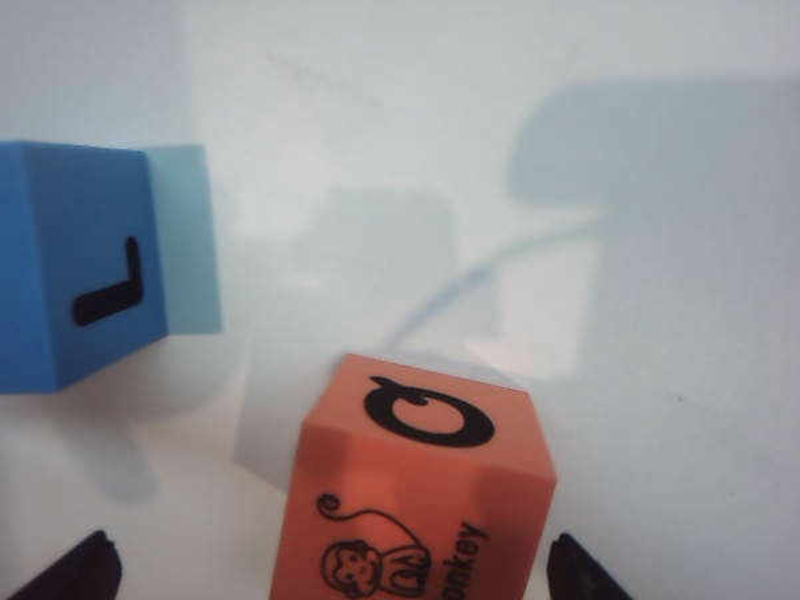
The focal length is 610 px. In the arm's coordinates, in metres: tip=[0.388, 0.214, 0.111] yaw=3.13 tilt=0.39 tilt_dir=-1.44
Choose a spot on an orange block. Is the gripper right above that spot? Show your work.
Orange block: at (411, 516)
Going straight down, the gripper lands at: (355, 489)
Offset right in the picture ≈ 0.011 m
Offset up in the picture ≈ -0.005 m
Picture right, in the arm's axes = (cos(yaw), sin(yaw)) = (cos(3.13), sin(3.13)) = (-1.000, 0.012)
Picture up, in the arm's axes = (-sin(yaw), cos(yaw)) = (-0.012, -1.000)
Move = offset right × picture right + offset up × picture up = 0.011 × (-1.000, 0.012) + (-0.005) × (-0.012, -1.000) = (-0.011, 0.005) m
Goal = tip + move = (0.388, 0.214) + (-0.011, 0.005) = (0.377, 0.219) m
Distance to move = √((-0.011)² + 0.005²) = 0.012 m
Lined up (within 0.02 m)? 0.012 < 0.02, so yes
